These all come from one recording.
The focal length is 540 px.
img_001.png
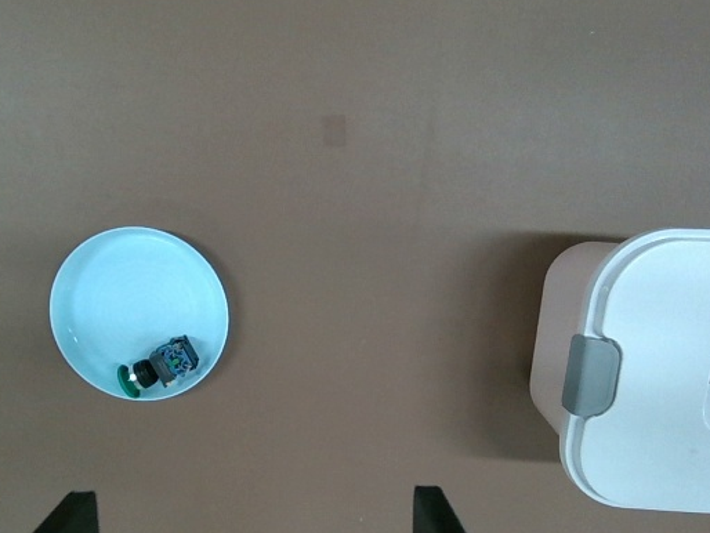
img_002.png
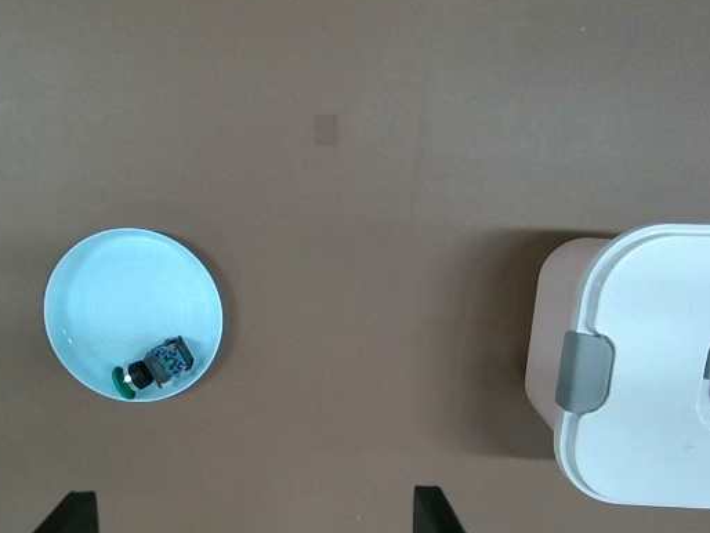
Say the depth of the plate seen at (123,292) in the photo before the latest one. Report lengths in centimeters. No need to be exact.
56 cm
